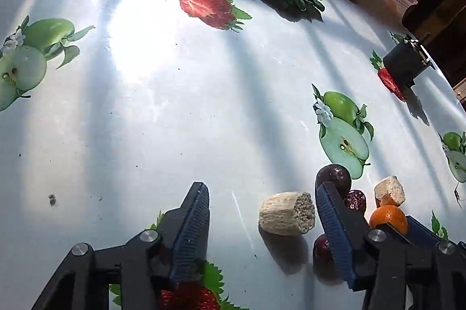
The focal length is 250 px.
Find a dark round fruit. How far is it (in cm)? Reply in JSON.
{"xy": [336, 173], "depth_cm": 15.1}
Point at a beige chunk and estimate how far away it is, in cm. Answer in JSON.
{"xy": [285, 213], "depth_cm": 11.9}
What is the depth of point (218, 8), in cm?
22.3
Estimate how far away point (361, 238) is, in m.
0.08
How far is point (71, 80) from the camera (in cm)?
12.0
